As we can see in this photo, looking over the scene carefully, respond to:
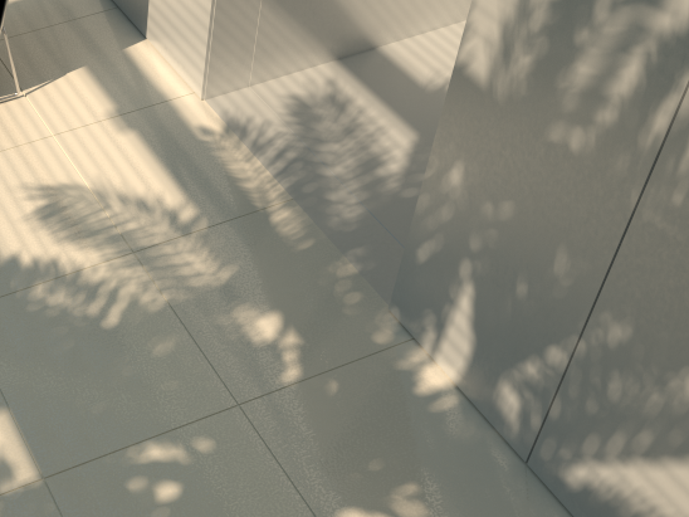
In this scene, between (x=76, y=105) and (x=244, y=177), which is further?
(x=76, y=105)

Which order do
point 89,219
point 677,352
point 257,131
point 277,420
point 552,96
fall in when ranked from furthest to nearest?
point 257,131
point 89,219
point 277,420
point 552,96
point 677,352

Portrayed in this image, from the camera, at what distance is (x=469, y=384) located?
4.33 meters

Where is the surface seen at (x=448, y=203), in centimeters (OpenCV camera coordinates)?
(39, -19, 436)

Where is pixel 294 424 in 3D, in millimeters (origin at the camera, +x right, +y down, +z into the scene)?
(-187, 628, 4247)

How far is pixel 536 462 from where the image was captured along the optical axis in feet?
13.2

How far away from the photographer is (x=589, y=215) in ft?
12.2

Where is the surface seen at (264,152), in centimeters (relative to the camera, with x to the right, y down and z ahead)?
(-40, -51, 576)

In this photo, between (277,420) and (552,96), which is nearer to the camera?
(552,96)

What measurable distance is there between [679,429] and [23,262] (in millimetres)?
3031

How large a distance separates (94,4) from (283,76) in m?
1.47

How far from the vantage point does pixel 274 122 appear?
598 cm

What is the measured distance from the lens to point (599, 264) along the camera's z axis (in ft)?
12.1

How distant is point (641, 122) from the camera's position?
351 cm

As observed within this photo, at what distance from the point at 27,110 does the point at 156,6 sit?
0.95 metres

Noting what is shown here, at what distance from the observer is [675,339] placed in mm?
3435

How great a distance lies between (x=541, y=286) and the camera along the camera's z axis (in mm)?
3939

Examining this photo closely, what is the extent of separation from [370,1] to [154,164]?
1538mm

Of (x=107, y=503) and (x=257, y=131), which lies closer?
(x=107, y=503)

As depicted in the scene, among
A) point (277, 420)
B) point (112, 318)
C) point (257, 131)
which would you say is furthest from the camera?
point (257, 131)

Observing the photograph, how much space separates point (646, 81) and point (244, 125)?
2.85 m

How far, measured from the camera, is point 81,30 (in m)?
6.80

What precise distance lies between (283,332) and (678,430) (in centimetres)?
179
